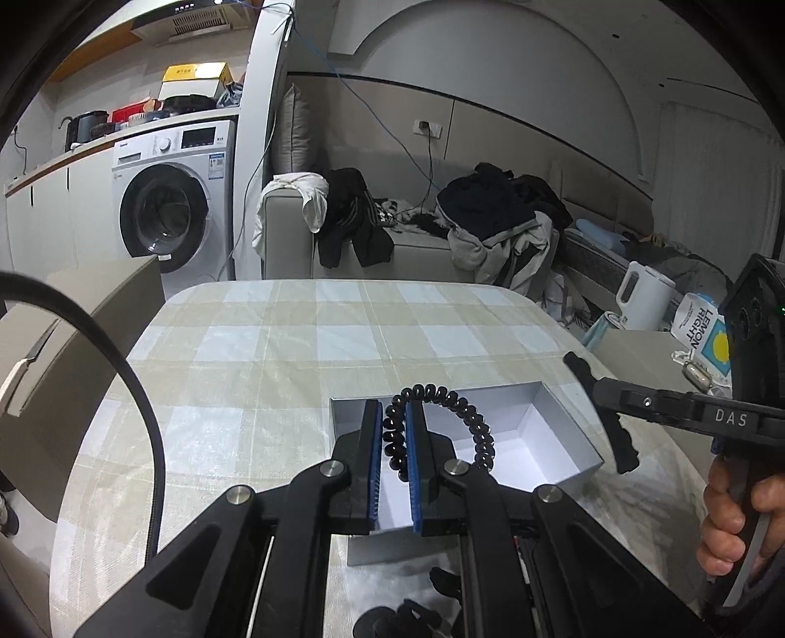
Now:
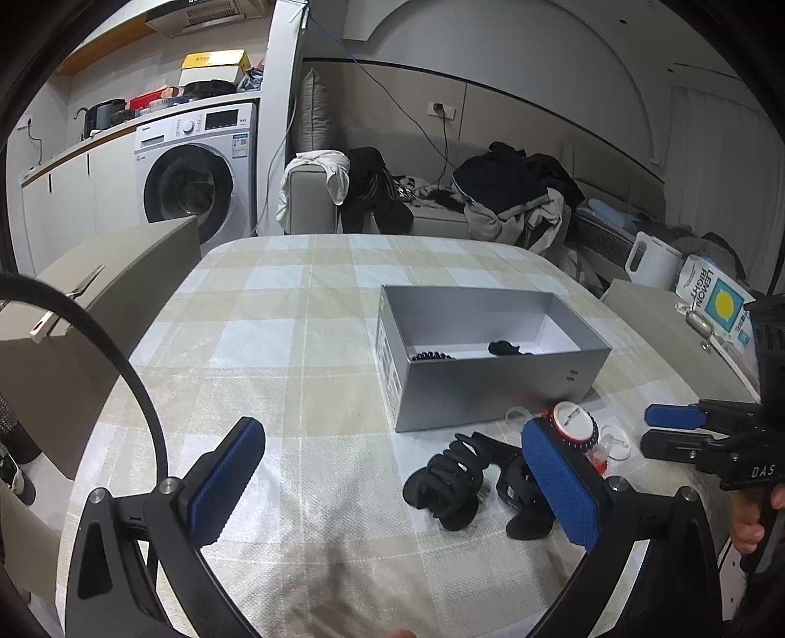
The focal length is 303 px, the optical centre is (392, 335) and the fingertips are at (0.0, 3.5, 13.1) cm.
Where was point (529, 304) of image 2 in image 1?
[512, 395]
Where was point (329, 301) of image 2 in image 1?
[284, 381]
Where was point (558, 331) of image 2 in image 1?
[544, 426]
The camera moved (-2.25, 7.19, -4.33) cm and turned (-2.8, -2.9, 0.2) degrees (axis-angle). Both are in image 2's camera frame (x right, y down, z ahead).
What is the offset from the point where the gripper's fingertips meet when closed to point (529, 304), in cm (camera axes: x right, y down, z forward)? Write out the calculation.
In image 1: (512, 395)
Lens distortion: too large to triangulate
Depth by eye ≈ 28.2 cm
Right of the camera ≈ 13.8 cm
Down from the camera ≈ -3.2 cm
Offset = (right, down, depth) − fingertips = (13.8, -3.2, 28.2) − (0.0, 3.5, 13.1) = (13.8, -6.7, 15.1) cm
Between the fingers? no
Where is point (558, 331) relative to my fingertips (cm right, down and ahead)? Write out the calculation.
In image 1: (544, 426)
Lens distortion: too large to triangulate
Depth by eye ≈ 27.3 cm
Right of the camera ≈ 16.8 cm
Down from the camera ≈ -0.5 cm
Offset = (right, down, depth) − fingertips = (16.8, -0.5, 27.3) − (0.0, 3.5, 13.1) = (16.8, -4.0, 14.2) cm
Between the fingers? no
